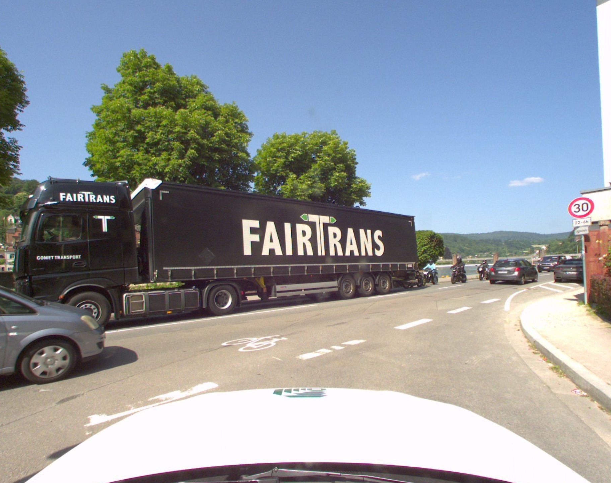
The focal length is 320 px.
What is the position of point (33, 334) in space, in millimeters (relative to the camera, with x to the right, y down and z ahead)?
(-3692, 1249, 4183)

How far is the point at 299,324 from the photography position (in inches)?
324

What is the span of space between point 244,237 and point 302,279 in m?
3.30

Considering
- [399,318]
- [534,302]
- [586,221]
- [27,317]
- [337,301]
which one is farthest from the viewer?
[337,301]

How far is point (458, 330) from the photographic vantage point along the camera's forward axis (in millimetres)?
6998

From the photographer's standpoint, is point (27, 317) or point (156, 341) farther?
point (156, 341)

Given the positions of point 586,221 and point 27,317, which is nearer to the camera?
point 27,317

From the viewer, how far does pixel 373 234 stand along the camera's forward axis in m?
15.6

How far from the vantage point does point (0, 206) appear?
1422 cm

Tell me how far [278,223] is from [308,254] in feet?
5.96

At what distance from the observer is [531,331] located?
6150 mm

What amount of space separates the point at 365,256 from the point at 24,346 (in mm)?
12571

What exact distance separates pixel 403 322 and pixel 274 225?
5849 millimetres

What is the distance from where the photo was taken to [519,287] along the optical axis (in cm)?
1694

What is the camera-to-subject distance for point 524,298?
40.1 ft

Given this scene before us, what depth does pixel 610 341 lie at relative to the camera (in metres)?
5.07

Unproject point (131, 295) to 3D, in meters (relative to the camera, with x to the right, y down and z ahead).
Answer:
(-4.69, 1.43, 8.47)

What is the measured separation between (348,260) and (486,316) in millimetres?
6429

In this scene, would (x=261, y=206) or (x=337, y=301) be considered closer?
(x=261, y=206)

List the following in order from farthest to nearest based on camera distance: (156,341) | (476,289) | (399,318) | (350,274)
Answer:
(476,289)
(350,274)
(399,318)
(156,341)

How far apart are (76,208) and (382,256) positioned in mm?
12229

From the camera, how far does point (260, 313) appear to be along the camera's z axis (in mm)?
9885

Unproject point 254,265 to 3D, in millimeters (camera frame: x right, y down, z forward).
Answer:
(-1784, 820, 10993)
